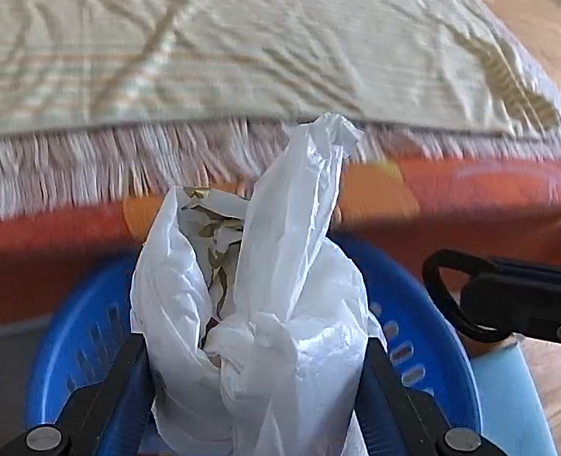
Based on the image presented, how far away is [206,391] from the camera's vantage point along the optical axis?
0.102 m

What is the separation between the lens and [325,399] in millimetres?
96

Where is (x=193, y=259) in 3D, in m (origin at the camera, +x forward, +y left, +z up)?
(0.117, 0.021, -0.008)

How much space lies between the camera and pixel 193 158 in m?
0.233

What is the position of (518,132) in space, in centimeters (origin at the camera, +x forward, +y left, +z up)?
(34.8, -19.4, 7.7)

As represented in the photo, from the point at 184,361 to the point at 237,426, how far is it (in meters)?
0.019

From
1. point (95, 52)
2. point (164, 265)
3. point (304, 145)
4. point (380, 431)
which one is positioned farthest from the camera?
point (95, 52)

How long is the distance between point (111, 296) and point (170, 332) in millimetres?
166

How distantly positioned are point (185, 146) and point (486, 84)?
0.892ft

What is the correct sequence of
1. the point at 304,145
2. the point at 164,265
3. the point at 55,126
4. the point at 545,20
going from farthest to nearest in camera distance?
1. the point at 545,20
2. the point at 55,126
3. the point at 304,145
4. the point at 164,265

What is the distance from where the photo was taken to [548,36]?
1.397m

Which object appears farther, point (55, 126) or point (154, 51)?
point (154, 51)

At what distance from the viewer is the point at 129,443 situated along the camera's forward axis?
87mm

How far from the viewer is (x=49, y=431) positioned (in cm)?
7.3

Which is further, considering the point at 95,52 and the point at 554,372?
the point at 554,372

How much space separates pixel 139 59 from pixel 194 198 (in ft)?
0.526

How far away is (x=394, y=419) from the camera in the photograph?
84 millimetres

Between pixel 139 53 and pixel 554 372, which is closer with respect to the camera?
pixel 139 53

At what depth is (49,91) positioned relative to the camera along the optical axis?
0.223 m

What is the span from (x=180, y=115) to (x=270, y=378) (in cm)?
17.9

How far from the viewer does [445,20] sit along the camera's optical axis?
40.9 cm

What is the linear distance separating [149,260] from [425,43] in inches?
13.12

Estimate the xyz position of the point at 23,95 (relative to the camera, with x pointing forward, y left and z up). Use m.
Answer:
(0.216, 0.133, 0.070)
